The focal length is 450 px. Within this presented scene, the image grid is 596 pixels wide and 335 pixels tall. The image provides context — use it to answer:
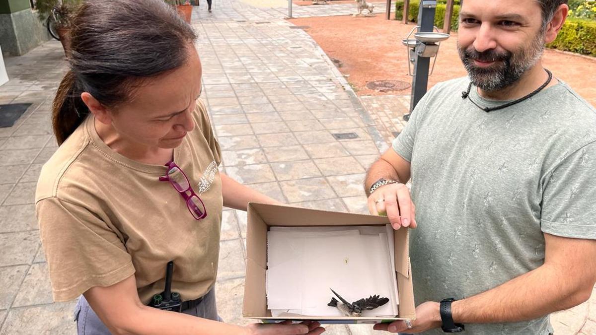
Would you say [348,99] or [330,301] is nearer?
[330,301]

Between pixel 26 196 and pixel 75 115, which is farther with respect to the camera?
pixel 26 196

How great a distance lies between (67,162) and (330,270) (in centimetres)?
81

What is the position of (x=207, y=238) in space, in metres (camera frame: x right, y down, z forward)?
(-0.28, 0.22, 1.43)

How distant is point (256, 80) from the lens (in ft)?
28.2

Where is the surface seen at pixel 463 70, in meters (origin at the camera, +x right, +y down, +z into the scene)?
(3.52, -2.06, 9.65)

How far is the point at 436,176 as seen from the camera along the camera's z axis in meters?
1.51

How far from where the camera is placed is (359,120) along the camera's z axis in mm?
6375

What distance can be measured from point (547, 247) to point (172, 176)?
105 centimetres

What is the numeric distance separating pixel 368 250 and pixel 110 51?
3.03ft

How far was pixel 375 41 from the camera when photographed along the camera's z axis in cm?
1367

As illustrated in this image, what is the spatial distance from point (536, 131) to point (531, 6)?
35 centimetres

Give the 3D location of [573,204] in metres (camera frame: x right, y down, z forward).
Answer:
(0.70, 0.09, 1.15)

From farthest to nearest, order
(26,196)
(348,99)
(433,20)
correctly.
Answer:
1. (348,99)
2. (433,20)
3. (26,196)

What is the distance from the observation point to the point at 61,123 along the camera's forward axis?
124 centimetres

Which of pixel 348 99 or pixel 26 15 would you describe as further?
pixel 26 15

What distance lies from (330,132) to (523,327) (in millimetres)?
4619

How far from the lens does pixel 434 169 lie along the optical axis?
152 centimetres

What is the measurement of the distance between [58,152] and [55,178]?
0.36 ft

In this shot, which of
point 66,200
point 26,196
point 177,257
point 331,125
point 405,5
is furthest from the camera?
point 405,5

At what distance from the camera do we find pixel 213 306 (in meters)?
1.69

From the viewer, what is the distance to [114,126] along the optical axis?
45.7 inches

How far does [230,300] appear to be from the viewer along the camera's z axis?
9.82 feet
